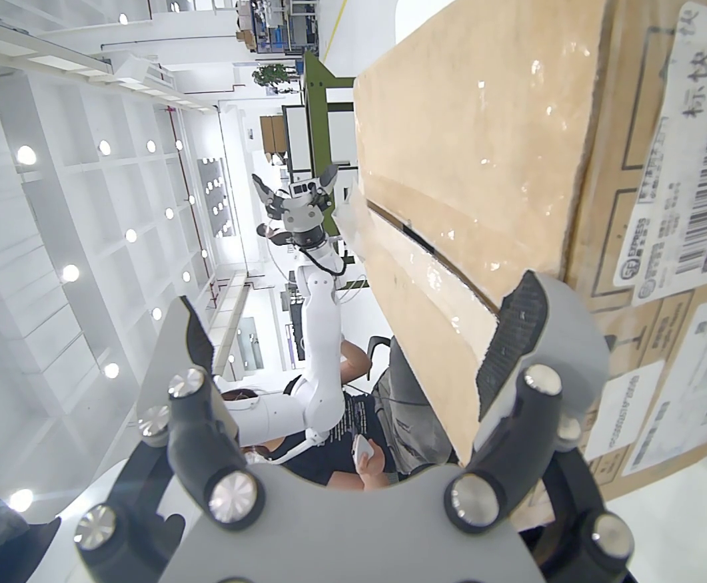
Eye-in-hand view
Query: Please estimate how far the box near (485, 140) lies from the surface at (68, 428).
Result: 5685 millimetres
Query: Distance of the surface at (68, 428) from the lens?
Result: 4002 millimetres
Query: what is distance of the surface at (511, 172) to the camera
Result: 101 millimetres
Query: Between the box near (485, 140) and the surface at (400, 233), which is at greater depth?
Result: The surface at (400, 233)
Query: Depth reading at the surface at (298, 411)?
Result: 708 millimetres
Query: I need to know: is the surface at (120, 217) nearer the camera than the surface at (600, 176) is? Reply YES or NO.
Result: NO
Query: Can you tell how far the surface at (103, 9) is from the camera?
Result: 4335 millimetres
